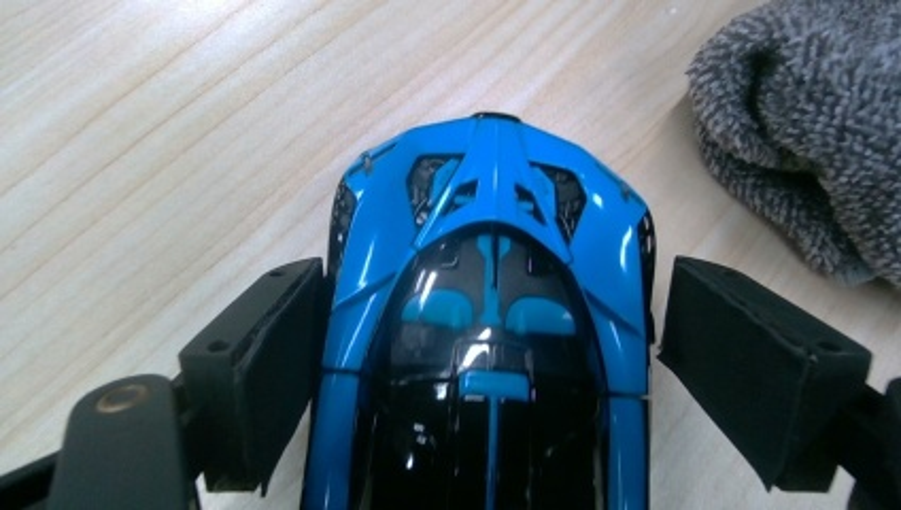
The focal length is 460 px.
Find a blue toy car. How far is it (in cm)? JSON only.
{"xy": [479, 413], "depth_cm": 6.7}
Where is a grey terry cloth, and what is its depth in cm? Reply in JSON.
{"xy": [795, 71], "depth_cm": 9.2}
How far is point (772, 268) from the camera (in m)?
0.120
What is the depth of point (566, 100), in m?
0.130
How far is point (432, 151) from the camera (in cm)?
10.0
